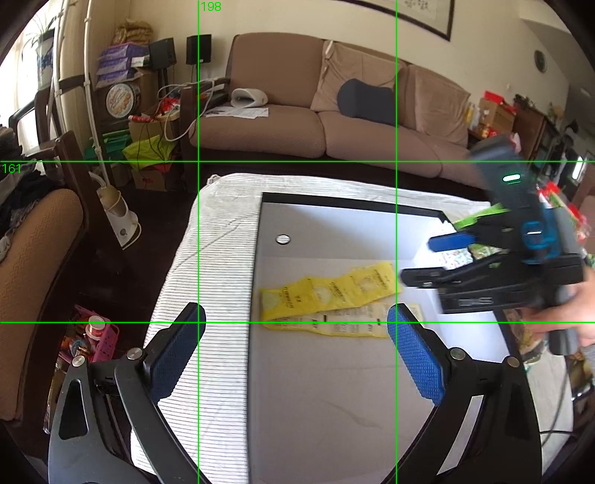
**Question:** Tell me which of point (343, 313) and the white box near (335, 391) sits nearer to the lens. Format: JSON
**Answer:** {"estimate": "white box near (335, 391)"}

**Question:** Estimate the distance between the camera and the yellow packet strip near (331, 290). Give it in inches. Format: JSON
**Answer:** {"estimate_in": 11.6}

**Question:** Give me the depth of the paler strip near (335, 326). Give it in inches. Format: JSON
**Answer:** {"estimate_in": 10.3}

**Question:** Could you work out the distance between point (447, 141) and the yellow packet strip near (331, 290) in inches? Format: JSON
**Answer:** {"estimate_in": 62.2}

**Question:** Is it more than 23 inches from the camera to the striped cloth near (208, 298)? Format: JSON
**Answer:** {"estimate": false}

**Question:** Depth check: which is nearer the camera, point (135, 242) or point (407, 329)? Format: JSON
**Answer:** {"estimate": "point (407, 329)"}

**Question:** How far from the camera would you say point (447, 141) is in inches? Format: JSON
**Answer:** {"estimate_in": 48.6}

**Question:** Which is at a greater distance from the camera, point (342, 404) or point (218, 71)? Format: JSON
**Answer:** {"estimate": "point (218, 71)"}

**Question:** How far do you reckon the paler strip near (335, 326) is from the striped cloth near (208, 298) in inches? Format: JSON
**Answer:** {"estimate_in": 6.5}

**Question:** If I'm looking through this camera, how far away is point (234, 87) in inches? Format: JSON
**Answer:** {"estimate_in": 45.2}

